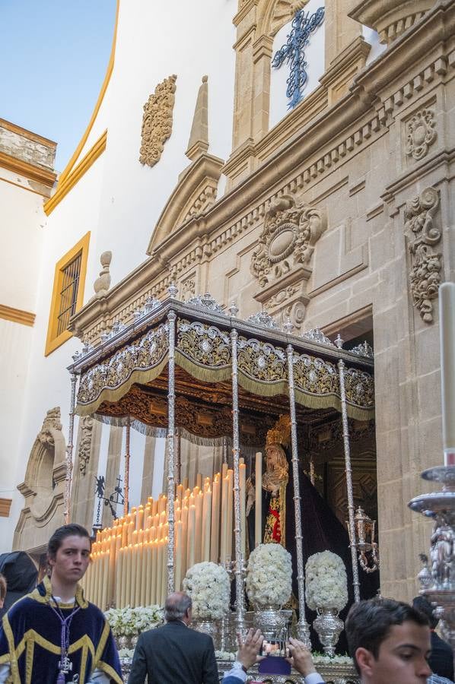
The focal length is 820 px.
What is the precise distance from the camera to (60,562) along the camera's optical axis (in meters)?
3.61

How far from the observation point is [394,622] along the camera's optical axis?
2188mm

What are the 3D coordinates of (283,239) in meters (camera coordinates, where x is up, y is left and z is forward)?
(1.13, -0.62, 9.07)

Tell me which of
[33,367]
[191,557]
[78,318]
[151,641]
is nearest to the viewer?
[151,641]

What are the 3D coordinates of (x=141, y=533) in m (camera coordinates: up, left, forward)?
(-1.71, 0.77, 7.36)

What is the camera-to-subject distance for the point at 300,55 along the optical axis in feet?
33.3

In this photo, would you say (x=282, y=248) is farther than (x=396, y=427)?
Yes

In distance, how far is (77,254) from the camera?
16.5m

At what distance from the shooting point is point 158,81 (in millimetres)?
14188

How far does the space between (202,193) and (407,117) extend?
426 centimetres

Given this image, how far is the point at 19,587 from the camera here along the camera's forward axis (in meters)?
4.98

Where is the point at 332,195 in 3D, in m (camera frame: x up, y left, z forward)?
(1.54, -1.10, 8.66)

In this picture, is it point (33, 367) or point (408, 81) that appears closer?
point (408, 81)

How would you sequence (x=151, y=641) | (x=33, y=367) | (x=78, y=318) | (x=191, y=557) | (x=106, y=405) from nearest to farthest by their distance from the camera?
(x=151, y=641) < (x=191, y=557) < (x=106, y=405) < (x=78, y=318) < (x=33, y=367)

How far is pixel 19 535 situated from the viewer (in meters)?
15.6

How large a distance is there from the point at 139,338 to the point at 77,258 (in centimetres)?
968

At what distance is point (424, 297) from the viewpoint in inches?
269

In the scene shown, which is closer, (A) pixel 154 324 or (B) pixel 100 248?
(A) pixel 154 324

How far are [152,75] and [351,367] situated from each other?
8.79 metres

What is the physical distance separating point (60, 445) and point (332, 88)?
835 cm

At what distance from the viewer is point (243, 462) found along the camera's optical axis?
7.32 metres

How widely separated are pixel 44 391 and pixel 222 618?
10619 millimetres

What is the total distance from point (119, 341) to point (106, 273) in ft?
21.4
